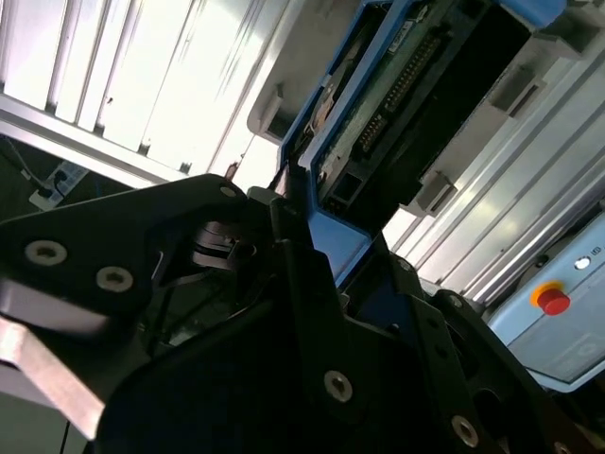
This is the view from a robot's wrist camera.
**Question:** The spot at x=547, y=375 vs the spot at x=307, y=244: is the first one nearer the camera? Answer yes or no.
**Answer:** No.

**Question:** Does the gap between the lens and the spot at x=363, y=231 exceed 7.9 cm? Answer yes or no.
**Answer:** Yes.

**Question:** Would you say the spot at x=530, y=131 is behind the spot at x=514, y=276, depth-wise, from the camera's view? Answer yes or no.
**Answer:** No.

**Question:** Camera-to-spot at x=95, y=165 range?
**Answer:** Approximately 34.3 cm.

**Question:** Work out how far the spot at x=64, y=396 is from the camera's viewpoint.
**Answer:** Approximately 6.3 cm.

**Question:** Find the distance between the spot at x=363, y=231 and the spot at x=547, y=375.
**Answer:** Approximately 54.1 cm.

